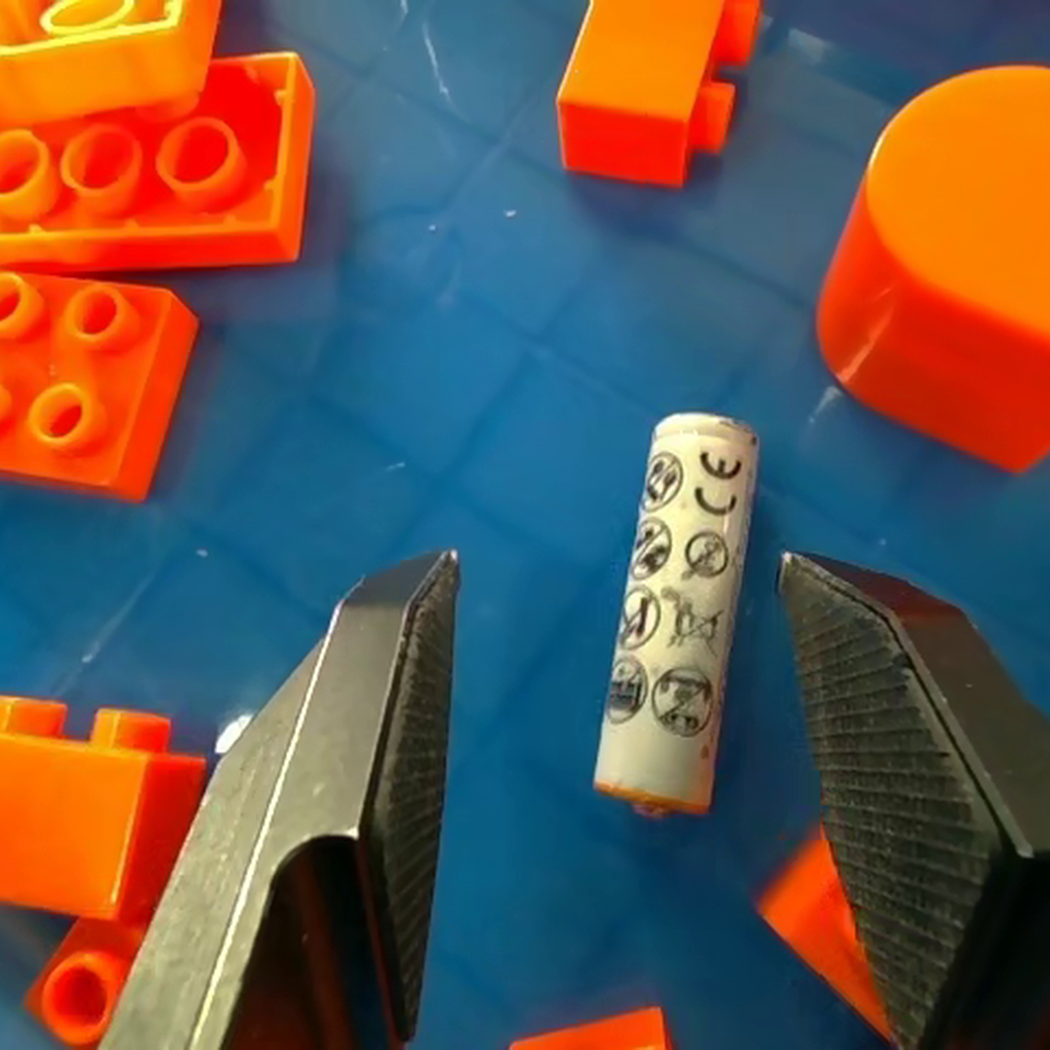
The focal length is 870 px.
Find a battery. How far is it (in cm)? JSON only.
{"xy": [703, 464], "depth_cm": 11.2}
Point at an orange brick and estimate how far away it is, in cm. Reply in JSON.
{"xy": [60, 392], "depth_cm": 12.6}
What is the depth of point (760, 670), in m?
0.117
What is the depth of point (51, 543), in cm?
13.5
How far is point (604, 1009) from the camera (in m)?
0.105
